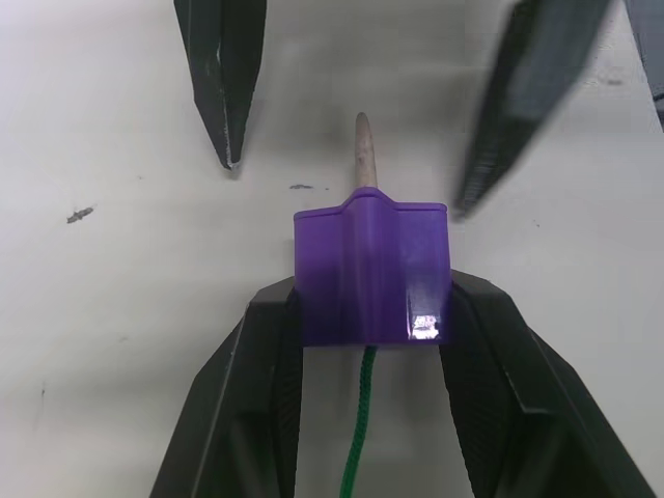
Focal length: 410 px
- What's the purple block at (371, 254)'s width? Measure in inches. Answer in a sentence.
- The purple block at (371, 254) has a width of 1.2 inches.
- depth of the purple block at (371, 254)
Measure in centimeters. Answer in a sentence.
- Seen from the camera, the purple block at (371, 254) lies at a depth of 7.8 centimeters.
